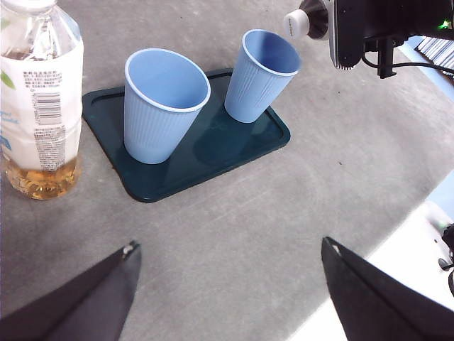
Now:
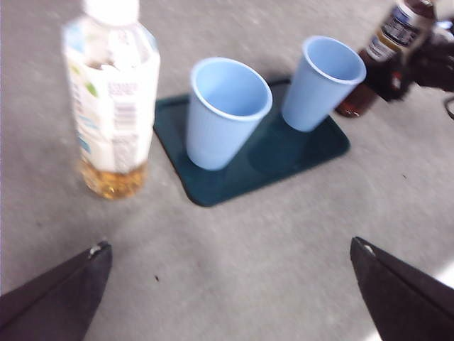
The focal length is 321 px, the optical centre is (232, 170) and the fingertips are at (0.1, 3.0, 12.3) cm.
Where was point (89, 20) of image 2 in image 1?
[3, 5]
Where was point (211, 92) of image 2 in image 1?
[146, 84]
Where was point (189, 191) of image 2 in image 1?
[128, 186]
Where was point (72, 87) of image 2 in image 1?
out of view
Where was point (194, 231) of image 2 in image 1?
[135, 228]
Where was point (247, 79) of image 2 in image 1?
[184, 70]
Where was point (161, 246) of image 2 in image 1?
[99, 245]
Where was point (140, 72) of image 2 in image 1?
[63, 62]
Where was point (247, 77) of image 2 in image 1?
[184, 67]
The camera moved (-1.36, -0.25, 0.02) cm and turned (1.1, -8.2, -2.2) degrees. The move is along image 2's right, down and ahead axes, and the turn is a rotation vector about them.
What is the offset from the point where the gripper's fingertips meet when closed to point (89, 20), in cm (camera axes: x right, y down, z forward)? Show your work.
In image 1: (3, 5)
Lens distortion: small, but the point shifts too little to triangulate reliably
Depth ≈ 20.1 cm
Right of the camera = (x - centre x) × depth / focal length = (89 - 232) × 20.1 / 321 = -9.0 cm
Down from the camera = (y - centre y) × depth / focal length = (20 - 170) × 20.1 / 321 = -9.4 cm
From the fingertips = (right, down, depth) - fingertips = (-9.0, -9.4, 20.1) - (0.1, 3.0, 12.3) = (-9.1, -12.4, 7.8) cm
Is that point where the fingertips would close? no
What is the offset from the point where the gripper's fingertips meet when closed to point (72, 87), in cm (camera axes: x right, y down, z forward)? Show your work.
In image 1: out of view, so can't triangulate
Depth ≈ 23.2 cm
Right of the camera = (x - centre x) × depth / focal length = (72 - 232) × 23.2 / 321 = -11.6 cm
Down from the camera = (y - centre y) × depth / focal length = (87 - 170) × 23.2 / 321 = -6.0 cm
From the fingertips = (right, down, depth) - fingertips = (-11.6, -6.0, 23.2) - (0.1, 3.0, 12.3) = (-11.7, -9.0, 10.9) cm
Is that point where the fingertips would close? no
